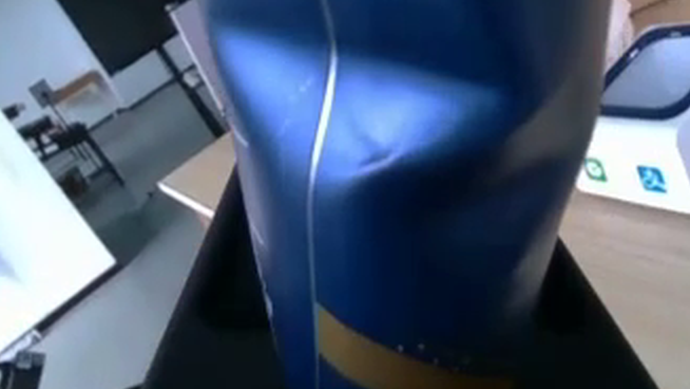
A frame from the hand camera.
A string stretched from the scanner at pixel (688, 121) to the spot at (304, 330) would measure 371 mm.
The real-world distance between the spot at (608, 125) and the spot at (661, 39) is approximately 85 mm.
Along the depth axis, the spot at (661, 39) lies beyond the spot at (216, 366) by 378 mm.
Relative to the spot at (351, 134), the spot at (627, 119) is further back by 357 mm.
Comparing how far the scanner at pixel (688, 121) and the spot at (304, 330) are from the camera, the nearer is the spot at (304, 330).
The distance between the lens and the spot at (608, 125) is 420 mm.
